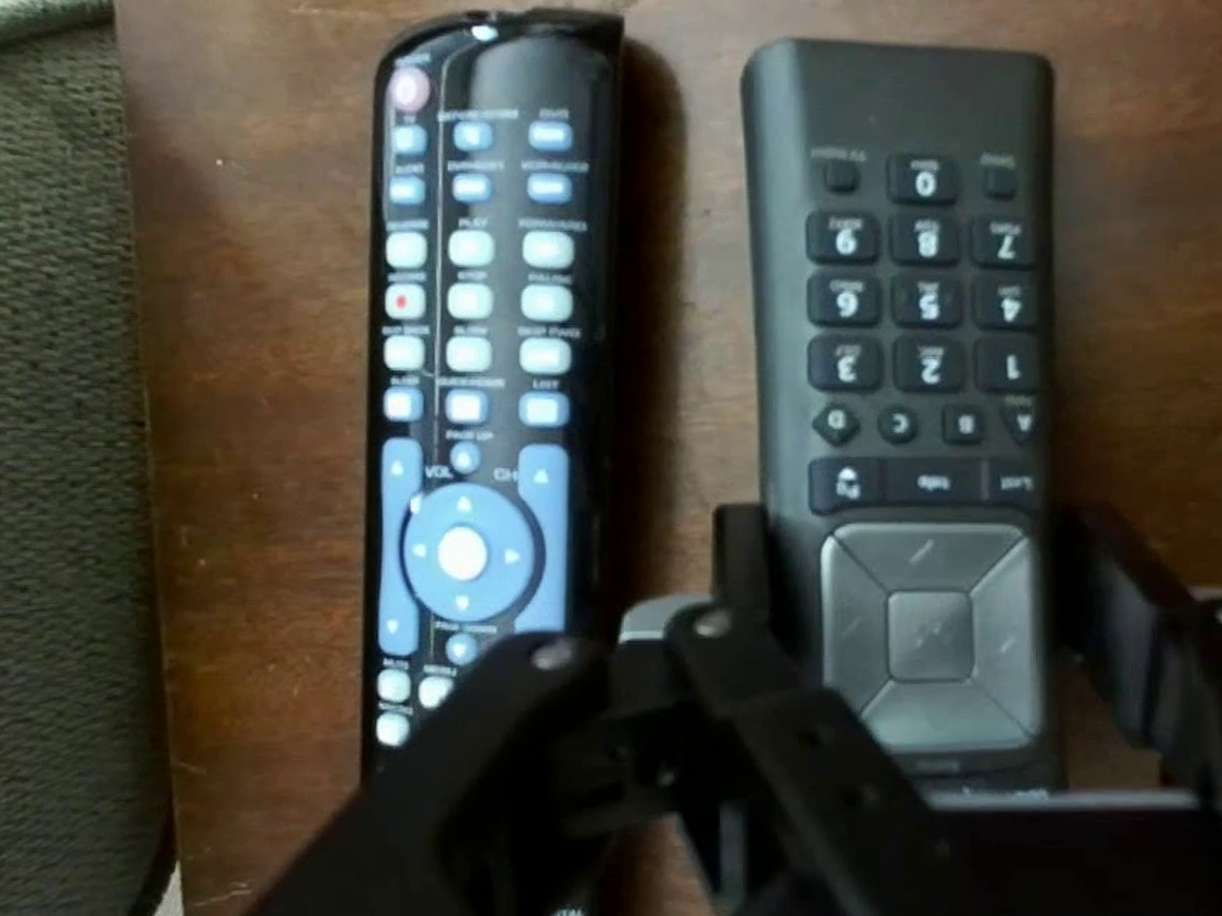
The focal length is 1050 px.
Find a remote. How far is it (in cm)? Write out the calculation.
Pixel: (895, 130)
Edges: (759, 417), (1048, 413)
Size in the image = √((1048 - 759)² + (417 - 413)²) = 289 px
Physical size ≈ 4.5 cm
Distance = focal length · physical size / size in the image = 1050 · 4.5 / 289 = 16.3 cm
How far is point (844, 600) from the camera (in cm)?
15.9
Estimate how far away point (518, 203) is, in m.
0.190
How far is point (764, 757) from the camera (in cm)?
9.2
